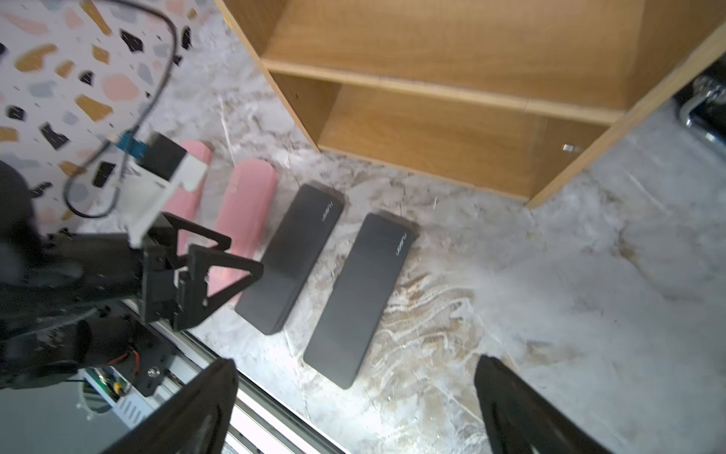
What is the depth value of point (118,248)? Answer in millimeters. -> 211
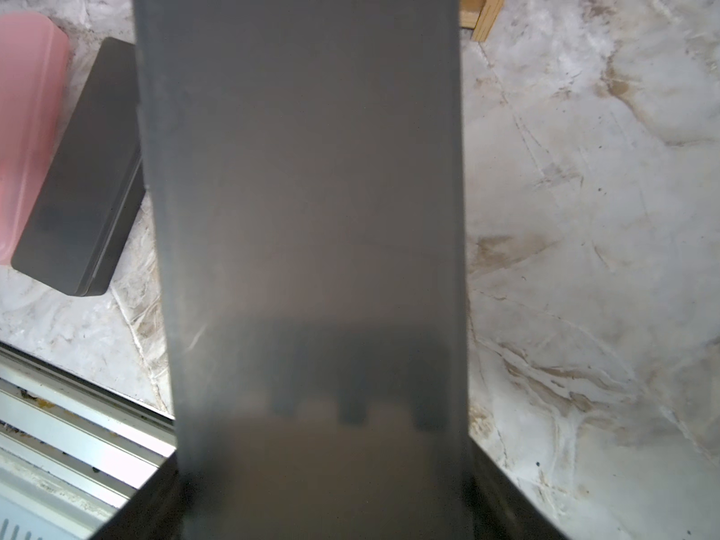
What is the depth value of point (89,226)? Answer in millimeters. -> 218
